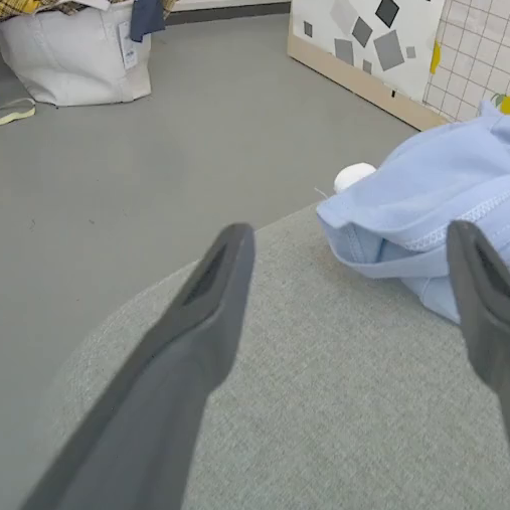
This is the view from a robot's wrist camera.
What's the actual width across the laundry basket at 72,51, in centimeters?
21.9 centimeters.
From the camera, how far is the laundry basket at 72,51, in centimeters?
112.9 centimeters.
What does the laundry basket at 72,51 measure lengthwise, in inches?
12.8 inches.
